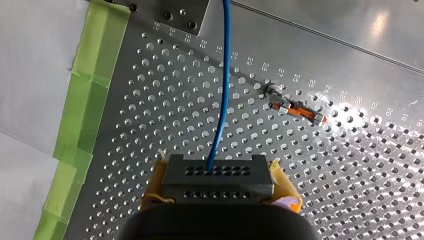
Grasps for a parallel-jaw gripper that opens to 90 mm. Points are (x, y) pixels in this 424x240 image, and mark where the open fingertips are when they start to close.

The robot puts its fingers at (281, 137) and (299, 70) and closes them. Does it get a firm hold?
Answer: Yes

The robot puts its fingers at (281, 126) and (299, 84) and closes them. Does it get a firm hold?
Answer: Yes

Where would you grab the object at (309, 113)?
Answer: [[283, 123], [299, 86]]

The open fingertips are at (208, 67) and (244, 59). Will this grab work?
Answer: Yes

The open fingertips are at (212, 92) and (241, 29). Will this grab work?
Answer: Yes

